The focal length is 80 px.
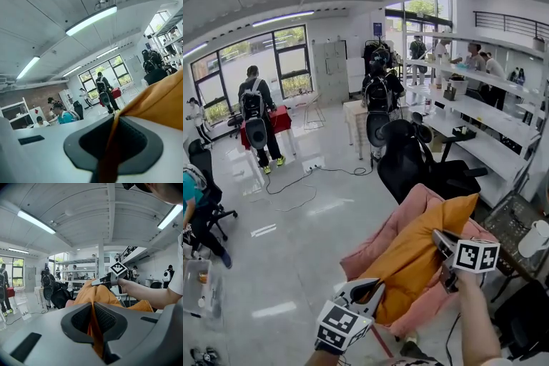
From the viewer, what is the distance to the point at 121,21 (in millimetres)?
1933

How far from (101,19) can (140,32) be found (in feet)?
7.861

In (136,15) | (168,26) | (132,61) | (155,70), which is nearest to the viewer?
(155,70)

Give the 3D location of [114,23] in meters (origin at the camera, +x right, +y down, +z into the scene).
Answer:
(0.608, -2.210, 1.970)

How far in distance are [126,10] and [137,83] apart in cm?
416.3

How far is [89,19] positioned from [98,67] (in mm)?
3868

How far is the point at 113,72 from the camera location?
490.5 centimetres

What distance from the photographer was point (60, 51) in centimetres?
276.7

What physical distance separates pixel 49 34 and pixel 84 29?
97.1cm

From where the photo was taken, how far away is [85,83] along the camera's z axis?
18.225 ft

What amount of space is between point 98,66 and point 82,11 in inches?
151.58

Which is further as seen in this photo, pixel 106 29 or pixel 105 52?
pixel 105 52

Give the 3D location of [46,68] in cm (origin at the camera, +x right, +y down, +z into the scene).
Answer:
(-212.9, -95.5, 362.9)

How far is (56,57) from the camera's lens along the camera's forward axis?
10.011ft

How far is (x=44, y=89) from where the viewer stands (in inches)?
186.71

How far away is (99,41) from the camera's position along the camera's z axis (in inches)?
114.38

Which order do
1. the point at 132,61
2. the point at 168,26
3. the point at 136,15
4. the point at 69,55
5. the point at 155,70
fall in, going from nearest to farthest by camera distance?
the point at 155,70 < the point at 168,26 < the point at 136,15 < the point at 69,55 < the point at 132,61

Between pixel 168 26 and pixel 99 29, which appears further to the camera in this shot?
pixel 99 29

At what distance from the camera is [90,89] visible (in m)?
5.517

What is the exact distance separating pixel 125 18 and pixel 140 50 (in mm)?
3191

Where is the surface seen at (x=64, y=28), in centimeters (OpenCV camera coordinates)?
(-79.8, -152.4, 170.8)

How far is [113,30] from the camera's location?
2380 millimetres

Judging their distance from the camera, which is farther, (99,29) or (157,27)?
(157,27)
